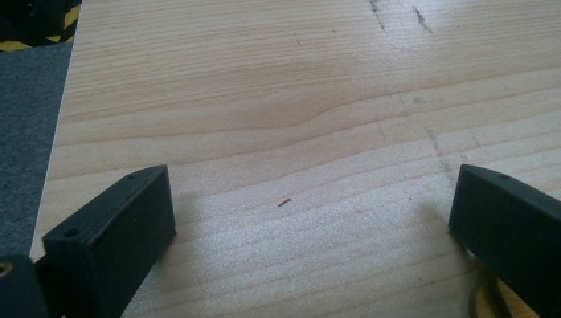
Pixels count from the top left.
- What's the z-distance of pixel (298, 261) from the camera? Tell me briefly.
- 9.3 centimeters, roughly.
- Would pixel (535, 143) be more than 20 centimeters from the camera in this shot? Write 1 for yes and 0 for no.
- 0
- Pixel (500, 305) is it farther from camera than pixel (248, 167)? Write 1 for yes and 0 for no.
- 0
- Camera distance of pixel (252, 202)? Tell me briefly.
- 10.2 centimeters.
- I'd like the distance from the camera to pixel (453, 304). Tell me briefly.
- Depth: 8.7 centimeters.
